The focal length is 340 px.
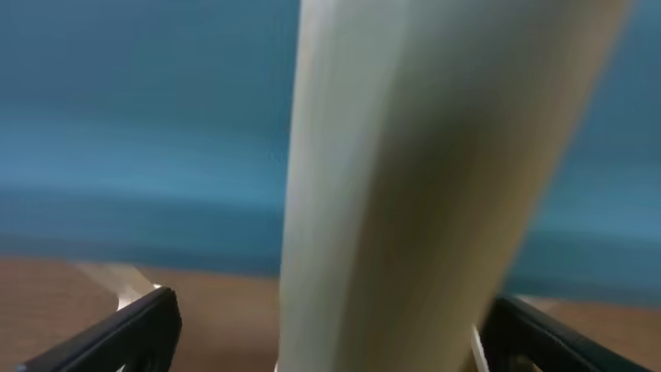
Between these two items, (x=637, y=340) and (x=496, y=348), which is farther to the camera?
(x=637, y=340)

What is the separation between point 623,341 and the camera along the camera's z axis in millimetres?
295

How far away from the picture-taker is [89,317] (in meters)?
0.275

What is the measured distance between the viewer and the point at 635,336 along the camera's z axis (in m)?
0.299

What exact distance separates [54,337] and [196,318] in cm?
10.6

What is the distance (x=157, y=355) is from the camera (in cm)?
9.0

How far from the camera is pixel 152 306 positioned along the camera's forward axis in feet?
0.284

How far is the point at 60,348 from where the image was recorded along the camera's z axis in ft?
0.219

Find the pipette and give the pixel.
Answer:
[413,176]

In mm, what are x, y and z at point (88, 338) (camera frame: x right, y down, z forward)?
(-51, 32, 71)

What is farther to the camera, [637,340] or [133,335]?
[637,340]

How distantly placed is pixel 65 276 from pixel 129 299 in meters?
0.079

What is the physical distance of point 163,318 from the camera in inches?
3.63

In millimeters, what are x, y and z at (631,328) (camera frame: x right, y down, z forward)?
(274, 126, 305)

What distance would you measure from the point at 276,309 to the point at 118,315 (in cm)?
22.6

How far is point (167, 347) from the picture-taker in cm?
9.5
